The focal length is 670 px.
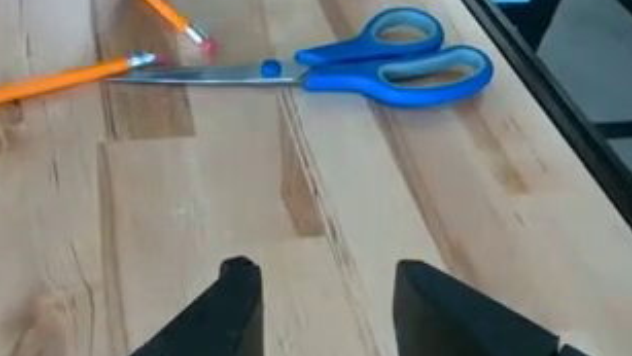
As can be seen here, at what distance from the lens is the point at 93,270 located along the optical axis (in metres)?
0.243

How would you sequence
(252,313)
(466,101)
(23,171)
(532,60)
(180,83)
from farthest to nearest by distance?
(532,60) → (466,101) → (180,83) → (23,171) → (252,313)

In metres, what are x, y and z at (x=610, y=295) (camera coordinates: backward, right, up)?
(-0.274, 0.118, -0.047)

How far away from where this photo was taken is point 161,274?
9.69 inches

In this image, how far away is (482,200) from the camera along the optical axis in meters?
0.302

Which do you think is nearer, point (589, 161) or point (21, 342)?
point (21, 342)

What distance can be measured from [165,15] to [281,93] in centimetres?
8.7

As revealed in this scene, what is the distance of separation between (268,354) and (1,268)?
0.103 metres

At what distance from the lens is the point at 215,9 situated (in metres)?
0.381

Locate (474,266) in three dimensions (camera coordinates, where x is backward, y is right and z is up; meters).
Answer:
(-0.274, 0.064, -0.036)

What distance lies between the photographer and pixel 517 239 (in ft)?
0.946

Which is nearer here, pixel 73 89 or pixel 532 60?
pixel 73 89

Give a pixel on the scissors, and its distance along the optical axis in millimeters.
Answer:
[336,58], 346 millimeters

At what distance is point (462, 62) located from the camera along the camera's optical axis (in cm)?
37.1

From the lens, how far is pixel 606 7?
2.401m

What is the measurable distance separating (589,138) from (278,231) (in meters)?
0.176

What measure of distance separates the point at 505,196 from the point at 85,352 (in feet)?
0.627

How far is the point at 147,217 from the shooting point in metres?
0.264
